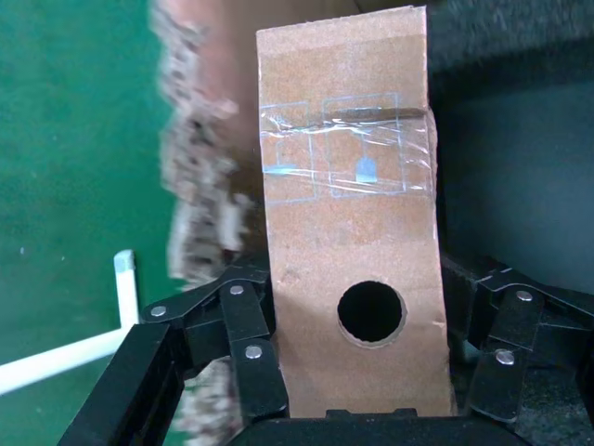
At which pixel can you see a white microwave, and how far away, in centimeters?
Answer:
I don't see the white microwave anywhere in the frame.
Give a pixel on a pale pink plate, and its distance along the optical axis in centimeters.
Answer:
I don't see a pale pink plate.
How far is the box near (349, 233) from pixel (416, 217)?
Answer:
2.1 cm
